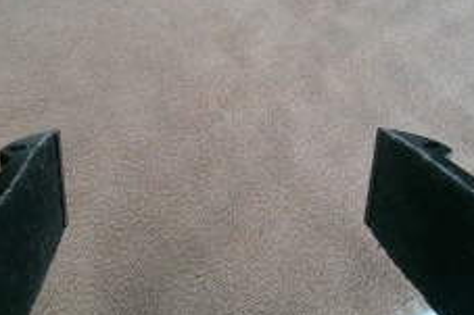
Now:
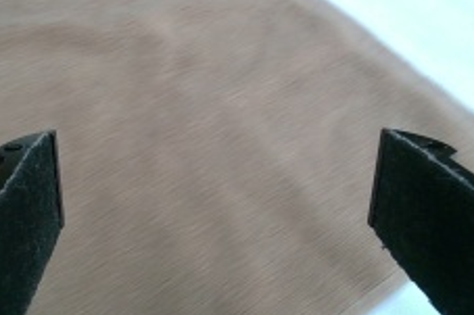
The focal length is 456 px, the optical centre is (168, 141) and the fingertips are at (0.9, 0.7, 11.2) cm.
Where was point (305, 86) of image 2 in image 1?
[465, 28]
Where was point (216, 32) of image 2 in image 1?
out of view
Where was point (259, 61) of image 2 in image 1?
[416, 4]
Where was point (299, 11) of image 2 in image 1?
out of view
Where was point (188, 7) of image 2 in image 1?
out of view
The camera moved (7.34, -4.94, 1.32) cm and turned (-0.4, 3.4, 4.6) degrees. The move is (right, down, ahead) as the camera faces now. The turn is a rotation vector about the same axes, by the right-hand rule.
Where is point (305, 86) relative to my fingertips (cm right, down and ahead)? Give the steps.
Match in image 1: (465, 28)
Lens distortion: small
Without the rotation = (465, 28) rotated by (0.4, -3.4, -4.6) degrees = (419, 7)
Shift in x = 419 − 305 = 114 px
Pixels from centre = 419 − 168 = 251 px
Depth = (focal length × move right − pixels from centre × move ahead) ÷ shift = (456 × 7.34 − 251 × 1.32) ÷ 114 = (3347.04 − 331.32) ÷ 114 = 3015.72 ÷ 114 = 26.5 cm
Right of the camera = (x − centre x) × depth ÷ focal length = (305 − 168) × 26.5 ÷ 456 = 8.0 cm
Down from the camera = (y − centre y) × depth ÷ focal length = (86 − 141) × 26.5 ÷ 456 = -3.2 cm
From the fingertips = (right, down, depth) − fingertips = (8.0, -3.2, 26.5) − (0.9, 0.7, 11.2) = (7.1, -3.9, 15.3) cm
Is that point where the fingertips would close? no
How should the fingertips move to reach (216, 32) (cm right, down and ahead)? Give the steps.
Match in image 1: out of view, so can't triangulate
Depth ≈ 28.9 cm
Right of the camera = (x − centre x) × depth ÷ focal length = (216 − 168) × 28.9 ÷ 456 = 3.0 cm
Down from the camera = (y − centre y) × depth ÷ focal length = (32 − 141) × 28.9 ÷ 456 = -6.9 cm
From the fingertips = (right, down, depth) − fingertips = (3.0, -6.9, 28.9) − (0.9, 0.7, 11.2) = (2.1, -7.6, 17.7) cm
Is that point where the fingertips would close? no
